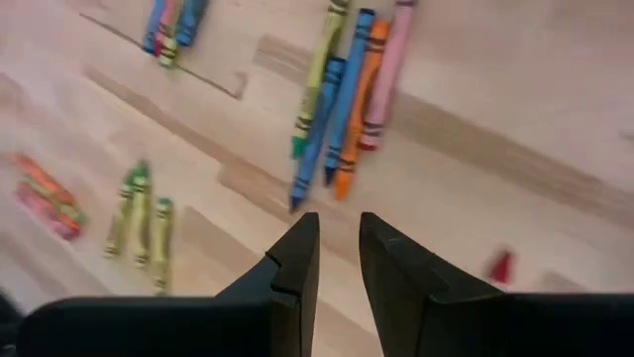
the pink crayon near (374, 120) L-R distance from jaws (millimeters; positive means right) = +19
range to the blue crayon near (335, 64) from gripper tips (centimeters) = 9
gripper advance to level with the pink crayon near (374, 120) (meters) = 0.06
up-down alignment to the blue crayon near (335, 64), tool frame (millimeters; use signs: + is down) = -51
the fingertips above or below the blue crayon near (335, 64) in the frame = below
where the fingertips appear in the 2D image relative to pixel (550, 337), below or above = above
